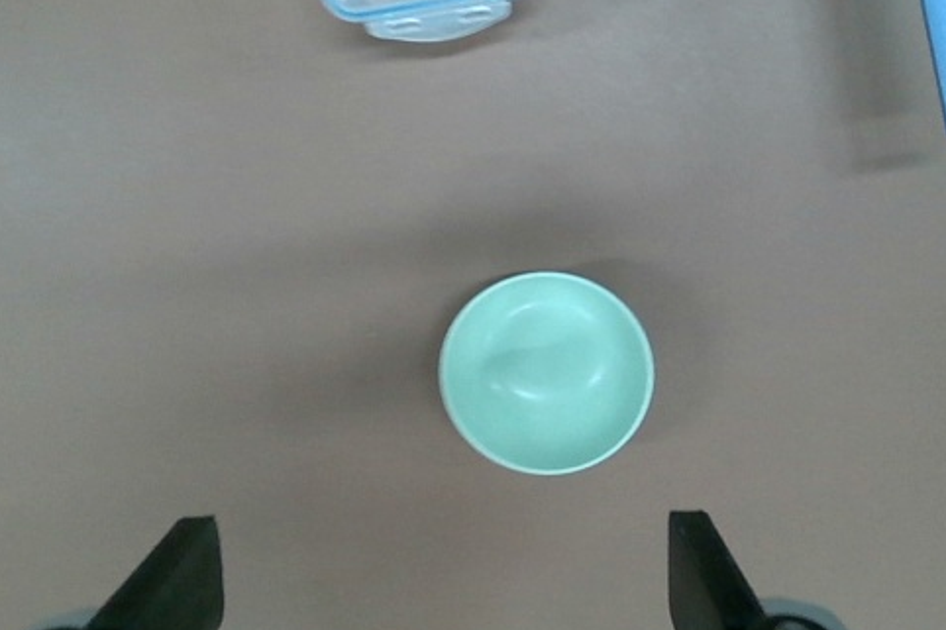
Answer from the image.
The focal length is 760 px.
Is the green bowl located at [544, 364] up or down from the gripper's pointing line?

down

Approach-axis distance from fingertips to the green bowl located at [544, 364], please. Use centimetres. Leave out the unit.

35.7

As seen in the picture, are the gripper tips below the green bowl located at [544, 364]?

yes

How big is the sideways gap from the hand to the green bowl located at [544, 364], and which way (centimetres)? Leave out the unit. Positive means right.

4.8

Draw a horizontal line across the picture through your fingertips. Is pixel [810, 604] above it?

no

